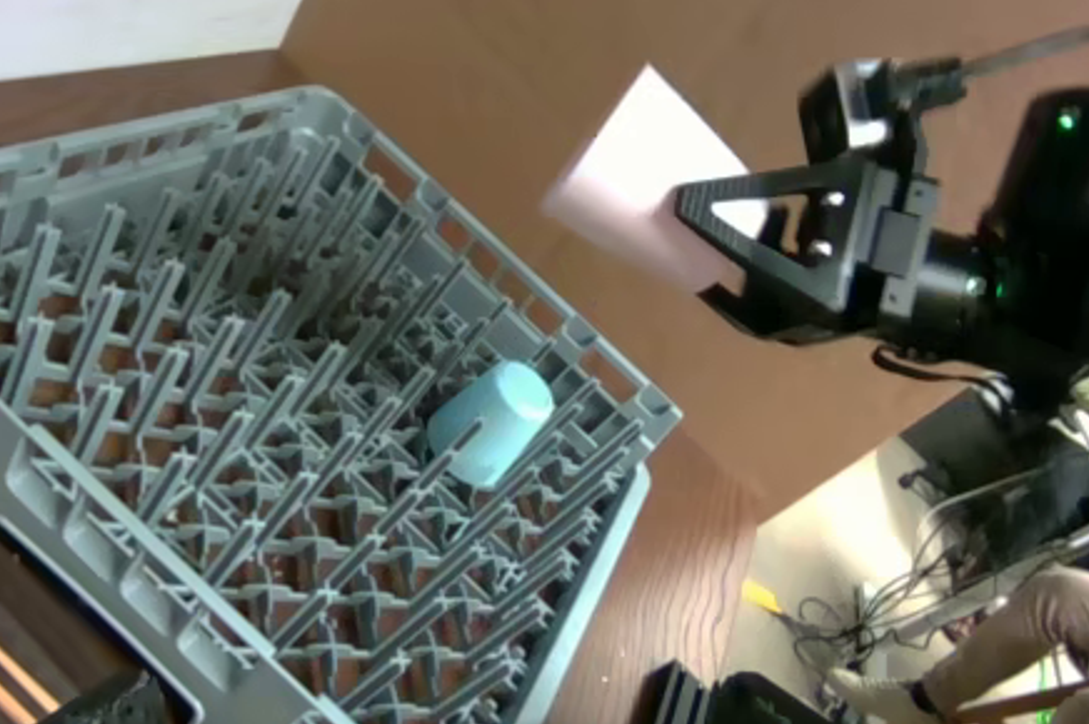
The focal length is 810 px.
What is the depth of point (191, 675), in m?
0.406
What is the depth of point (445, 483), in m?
0.645
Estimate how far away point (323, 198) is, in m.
0.786
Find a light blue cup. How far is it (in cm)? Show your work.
Pixel: (505, 400)
Edges: (454, 459), (539, 374)
Size in the image = sqrt((539 - 454)^2 + (459 - 374)^2) = 120 px
Real size: about 9.3 cm
Distance = focal length * real size / size in the image = 810 * 9.3 / 120 = 62.8 cm
